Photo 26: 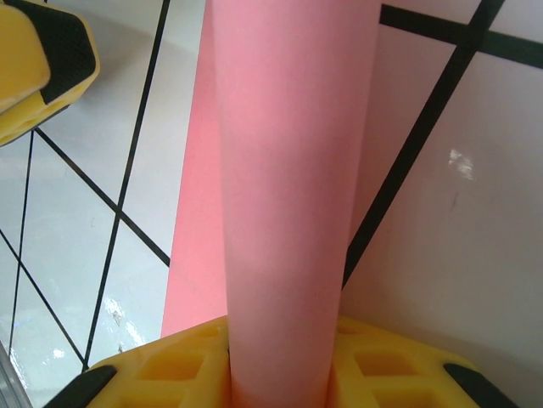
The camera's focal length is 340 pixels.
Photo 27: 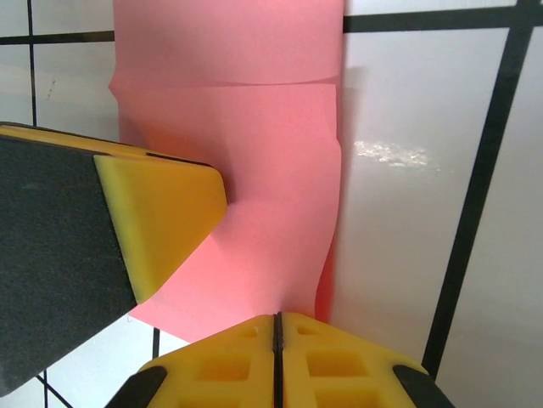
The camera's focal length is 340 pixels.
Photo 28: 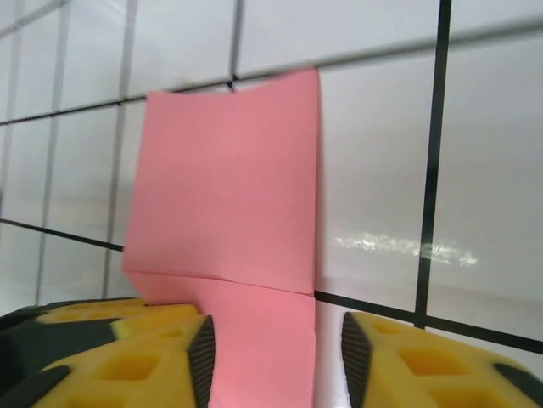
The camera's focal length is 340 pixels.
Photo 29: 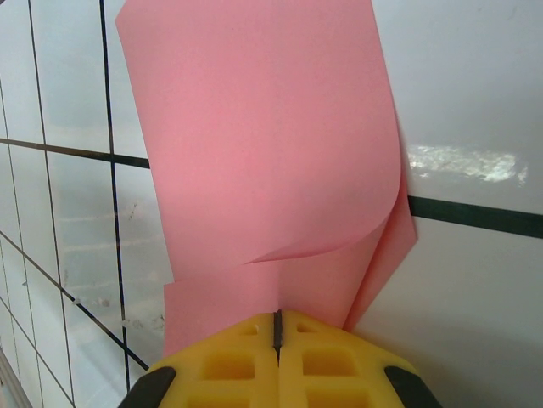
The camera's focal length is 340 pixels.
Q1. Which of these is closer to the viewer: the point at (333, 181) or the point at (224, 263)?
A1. The nearer one is the point at (333, 181).

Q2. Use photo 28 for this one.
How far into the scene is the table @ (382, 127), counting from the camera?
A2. That's 13.1 cm.

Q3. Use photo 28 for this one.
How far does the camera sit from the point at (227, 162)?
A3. I'd estimate 17.4 cm.

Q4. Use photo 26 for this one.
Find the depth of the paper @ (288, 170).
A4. That's 4.6 cm.

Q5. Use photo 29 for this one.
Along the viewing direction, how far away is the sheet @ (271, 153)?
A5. 9.0 cm from the camera.

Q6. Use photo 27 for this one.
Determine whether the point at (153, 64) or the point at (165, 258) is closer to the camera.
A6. The point at (165, 258) is nearer the lens.

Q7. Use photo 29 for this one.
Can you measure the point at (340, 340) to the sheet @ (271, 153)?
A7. Looks like 4.9 cm.

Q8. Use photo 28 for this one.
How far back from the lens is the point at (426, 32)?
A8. That's 12.4 cm.

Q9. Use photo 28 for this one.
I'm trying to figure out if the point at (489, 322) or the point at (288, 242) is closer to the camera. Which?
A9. Looks like the point at (489, 322).

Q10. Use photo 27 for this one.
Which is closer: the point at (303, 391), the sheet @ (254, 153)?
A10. the point at (303, 391)

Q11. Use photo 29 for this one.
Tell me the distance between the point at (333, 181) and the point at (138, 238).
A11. I'd say 10.3 cm.

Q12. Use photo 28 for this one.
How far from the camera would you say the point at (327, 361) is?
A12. Roughly 13.8 cm from the viewpoint.

